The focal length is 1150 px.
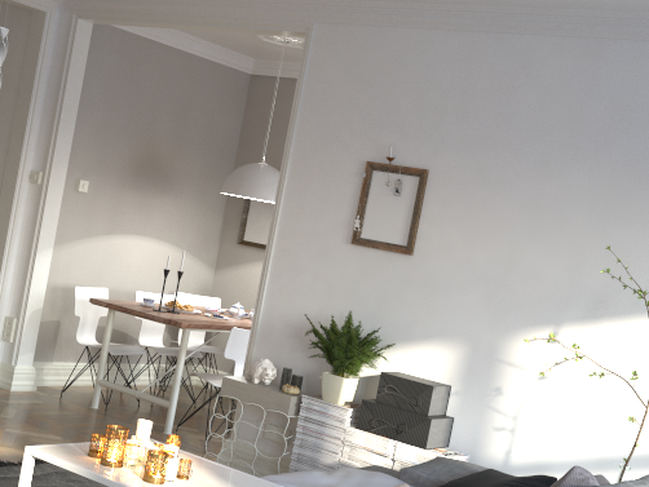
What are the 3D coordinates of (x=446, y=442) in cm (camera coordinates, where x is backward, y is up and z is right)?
(-594, -103, 63)

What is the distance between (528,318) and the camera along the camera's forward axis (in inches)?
228

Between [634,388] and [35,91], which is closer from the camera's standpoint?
[634,388]

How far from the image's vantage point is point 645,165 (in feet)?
18.1

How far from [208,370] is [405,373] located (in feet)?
12.4

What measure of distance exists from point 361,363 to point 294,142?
55.4 inches

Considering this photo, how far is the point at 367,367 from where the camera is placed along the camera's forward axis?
628 cm

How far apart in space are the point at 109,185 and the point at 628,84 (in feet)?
14.0

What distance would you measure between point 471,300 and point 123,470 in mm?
2442

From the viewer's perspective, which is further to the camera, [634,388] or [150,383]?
[150,383]

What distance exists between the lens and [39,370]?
8.23 meters

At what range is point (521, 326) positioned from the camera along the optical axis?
5803 mm

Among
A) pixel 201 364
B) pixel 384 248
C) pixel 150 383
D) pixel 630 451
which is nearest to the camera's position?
pixel 630 451

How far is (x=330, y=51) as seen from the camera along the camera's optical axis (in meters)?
6.63

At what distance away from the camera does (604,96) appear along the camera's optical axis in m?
5.68

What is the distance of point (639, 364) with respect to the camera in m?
5.45

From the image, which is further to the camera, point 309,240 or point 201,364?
point 201,364

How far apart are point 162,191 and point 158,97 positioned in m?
0.74

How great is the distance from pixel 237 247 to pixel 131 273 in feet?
3.51

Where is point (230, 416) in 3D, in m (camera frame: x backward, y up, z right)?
(-7.75, -1.18, -0.64)

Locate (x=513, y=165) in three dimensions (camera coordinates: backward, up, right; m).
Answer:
(-5.92, 0.40, 0.97)

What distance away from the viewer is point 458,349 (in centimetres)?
599

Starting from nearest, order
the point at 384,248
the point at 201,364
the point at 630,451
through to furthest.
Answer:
the point at 630,451, the point at 384,248, the point at 201,364
